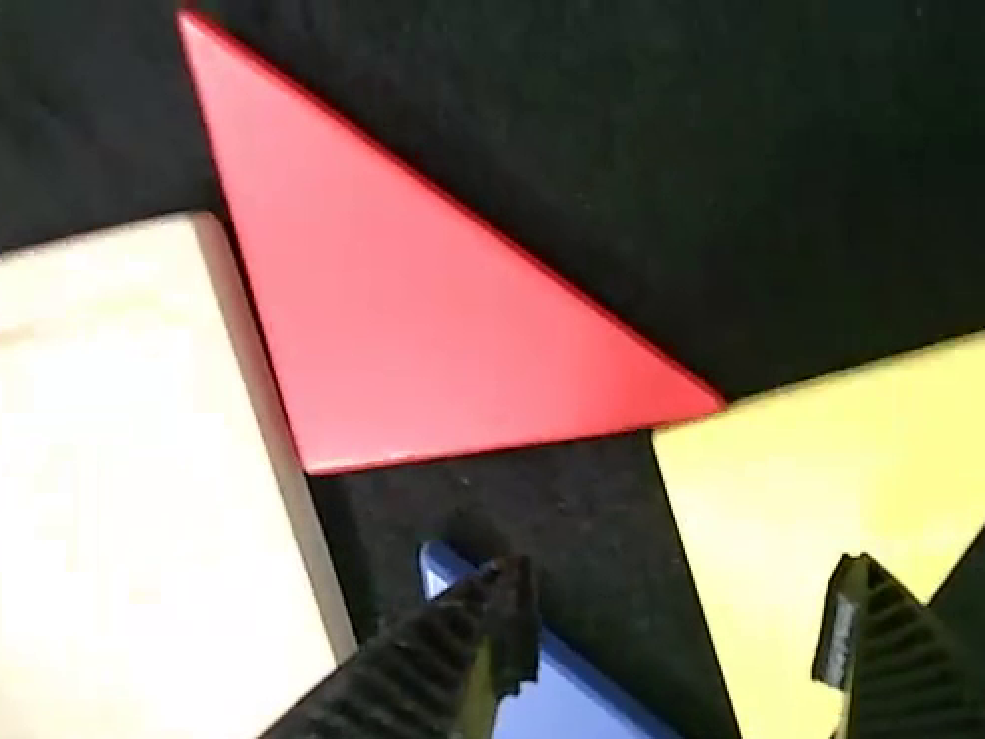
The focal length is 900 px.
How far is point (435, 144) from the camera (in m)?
0.138
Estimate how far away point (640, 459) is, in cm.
14.9
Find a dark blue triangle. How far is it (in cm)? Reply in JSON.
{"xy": [590, 734], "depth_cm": 15.7}
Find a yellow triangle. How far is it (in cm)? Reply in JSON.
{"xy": [864, 479], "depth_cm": 14.5}
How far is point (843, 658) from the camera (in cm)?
11.6
